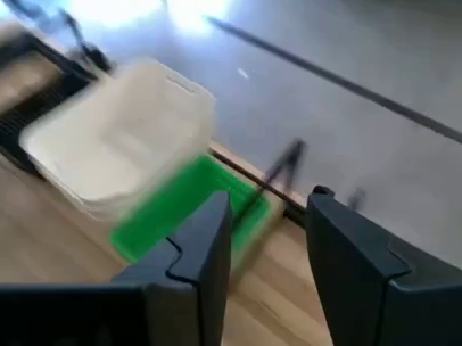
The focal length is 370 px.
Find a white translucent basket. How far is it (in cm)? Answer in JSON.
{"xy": [116, 140], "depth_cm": 53.8}
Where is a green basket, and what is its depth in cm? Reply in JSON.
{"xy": [204, 176], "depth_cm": 48.3}
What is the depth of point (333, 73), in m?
2.091
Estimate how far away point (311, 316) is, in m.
0.463
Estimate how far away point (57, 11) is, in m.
2.350
